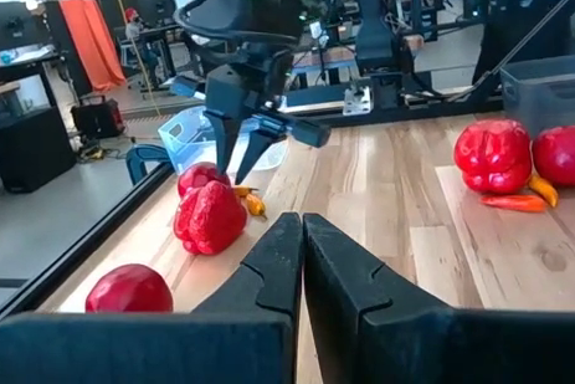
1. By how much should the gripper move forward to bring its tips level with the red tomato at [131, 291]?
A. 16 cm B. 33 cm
A
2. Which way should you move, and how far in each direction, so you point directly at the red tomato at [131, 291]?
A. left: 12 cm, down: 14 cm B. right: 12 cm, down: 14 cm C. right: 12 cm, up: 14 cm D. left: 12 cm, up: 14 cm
A
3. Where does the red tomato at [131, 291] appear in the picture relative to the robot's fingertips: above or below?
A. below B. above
A
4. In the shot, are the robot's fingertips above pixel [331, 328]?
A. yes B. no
A
